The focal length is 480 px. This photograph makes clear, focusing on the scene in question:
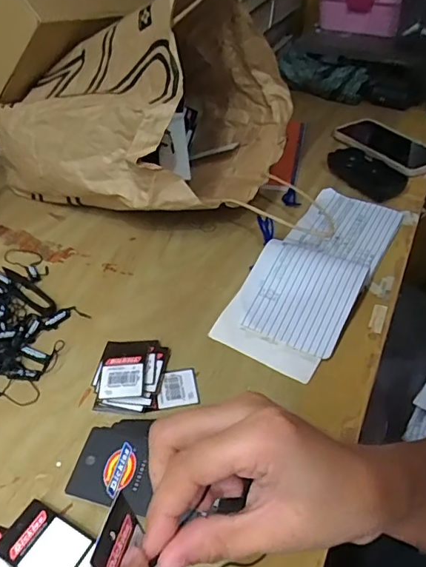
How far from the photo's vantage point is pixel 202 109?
0.680 meters

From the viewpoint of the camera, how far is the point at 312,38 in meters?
0.955

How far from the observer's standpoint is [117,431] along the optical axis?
14.21 inches

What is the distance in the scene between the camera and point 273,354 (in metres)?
0.430

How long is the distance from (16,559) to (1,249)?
0.344m

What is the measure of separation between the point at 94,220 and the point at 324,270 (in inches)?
11.13

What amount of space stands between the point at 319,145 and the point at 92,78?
1.161 feet

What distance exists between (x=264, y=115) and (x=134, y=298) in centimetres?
29.6

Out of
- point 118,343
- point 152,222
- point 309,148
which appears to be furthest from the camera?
point 309,148

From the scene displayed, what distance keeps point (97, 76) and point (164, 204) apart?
189 millimetres

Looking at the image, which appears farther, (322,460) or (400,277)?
(400,277)

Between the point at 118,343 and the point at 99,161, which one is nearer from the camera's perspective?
the point at 118,343

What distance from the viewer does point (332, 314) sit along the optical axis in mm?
446

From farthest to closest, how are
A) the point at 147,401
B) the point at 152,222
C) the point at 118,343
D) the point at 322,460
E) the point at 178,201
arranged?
1. the point at 152,222
2. the point at 178,201
3. the point at 118,343
4. the point at 147,401
5. the point at 322,460

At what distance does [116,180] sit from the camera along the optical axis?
498 millimetres

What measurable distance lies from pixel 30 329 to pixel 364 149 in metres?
0.499

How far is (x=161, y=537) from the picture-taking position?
18.8 centimetres

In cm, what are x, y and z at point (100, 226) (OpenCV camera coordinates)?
(-13.5, -6.8, 57.2)

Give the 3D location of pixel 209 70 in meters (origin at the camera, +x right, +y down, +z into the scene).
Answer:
(-0.005, -0.271, 0.609)

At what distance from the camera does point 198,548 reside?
0.190m

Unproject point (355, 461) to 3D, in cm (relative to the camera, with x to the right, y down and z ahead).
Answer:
(6.5, 8.1, 22.3)

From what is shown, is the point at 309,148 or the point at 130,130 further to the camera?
the point at 309,148

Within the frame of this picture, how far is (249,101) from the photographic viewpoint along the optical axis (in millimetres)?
619
